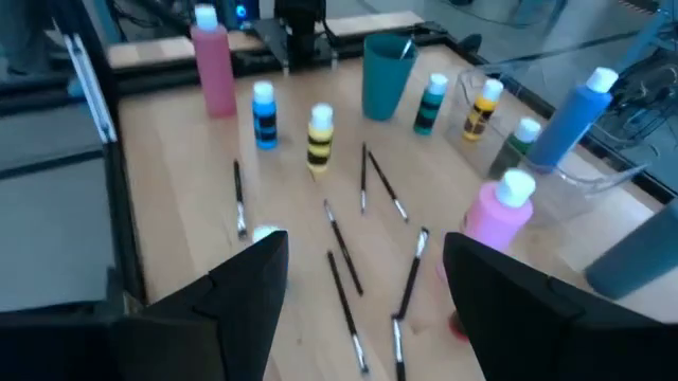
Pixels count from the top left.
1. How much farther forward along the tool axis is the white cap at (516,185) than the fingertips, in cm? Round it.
~18 centimetres.
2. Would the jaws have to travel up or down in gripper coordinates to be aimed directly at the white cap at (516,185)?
Down.
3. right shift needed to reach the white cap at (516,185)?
Yes.
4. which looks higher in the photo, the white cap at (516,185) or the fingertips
The white cap at (516,185).
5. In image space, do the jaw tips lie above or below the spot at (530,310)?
Above.
